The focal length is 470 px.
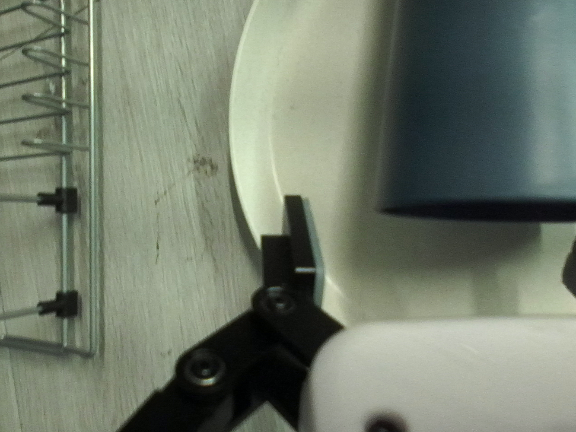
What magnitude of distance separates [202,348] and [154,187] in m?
0.200

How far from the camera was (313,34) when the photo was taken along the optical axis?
0.785ft

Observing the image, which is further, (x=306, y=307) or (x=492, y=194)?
(x=492, y=194)

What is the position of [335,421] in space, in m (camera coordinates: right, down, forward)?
(0.007, 0.030, 0.068)

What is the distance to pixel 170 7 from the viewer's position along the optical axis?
0.275m

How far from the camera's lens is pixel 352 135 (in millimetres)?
232

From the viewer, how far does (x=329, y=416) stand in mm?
69

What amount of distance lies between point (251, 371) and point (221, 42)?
21.1 cm

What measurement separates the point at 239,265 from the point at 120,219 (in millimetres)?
91

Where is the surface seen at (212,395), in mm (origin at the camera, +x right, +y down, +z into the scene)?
(-15, 36, 92)

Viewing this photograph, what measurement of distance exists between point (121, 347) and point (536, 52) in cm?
27.2

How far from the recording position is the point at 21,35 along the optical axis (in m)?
0.327

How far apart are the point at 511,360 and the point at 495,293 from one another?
14.3 cm

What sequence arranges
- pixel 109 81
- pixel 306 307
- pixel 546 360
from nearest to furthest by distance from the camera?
pixel 546 360 → pixel 306 307 → pixel 109 81

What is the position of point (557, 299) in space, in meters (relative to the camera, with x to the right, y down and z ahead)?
(0.110, 0.034, 0.200)

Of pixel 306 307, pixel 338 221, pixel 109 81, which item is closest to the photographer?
pixel 306 307

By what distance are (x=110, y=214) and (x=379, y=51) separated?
7.52 inches

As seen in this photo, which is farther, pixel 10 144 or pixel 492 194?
pixel 10 144

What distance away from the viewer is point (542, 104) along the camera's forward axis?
135mm

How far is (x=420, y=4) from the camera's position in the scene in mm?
157

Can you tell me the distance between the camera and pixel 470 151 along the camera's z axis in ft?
0.458

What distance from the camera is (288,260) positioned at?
119mm
